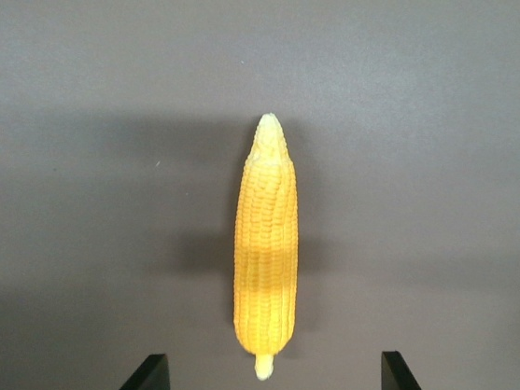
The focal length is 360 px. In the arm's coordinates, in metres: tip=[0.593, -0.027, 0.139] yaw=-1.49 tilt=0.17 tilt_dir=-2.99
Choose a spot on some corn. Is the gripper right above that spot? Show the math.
Corn: at (266, 252)
Where the gripper would land: (281, 274)
Offset right in the image ≈ -0.010 m
Offset up in the image ≈ 0.018 m
Image right, in the arm's axes = (cos(yaw), sin(yaw)) = (cos(-1.49), sin(-1.49)) = (0.081, -0.997)
Image up, in the arm's axes = (-sin(yaw), cos(yaw)) = (0.997, 0.081)
Move = offset right · image right + offset up · image up = -0.010 · (0.081, -0.997) + 0.018 · (0.997, 0.081) = (0.017, 0.011) m
Goal = tip + move = (0.593, -0.027) + (0.017, 0.011) = (0.610, -0.016) m
Distance to move = √(0.017² + 0.011²) = 0.02025 m
Lined up (within 0.02 m)? 0.02025 ≥ 0.02, so no
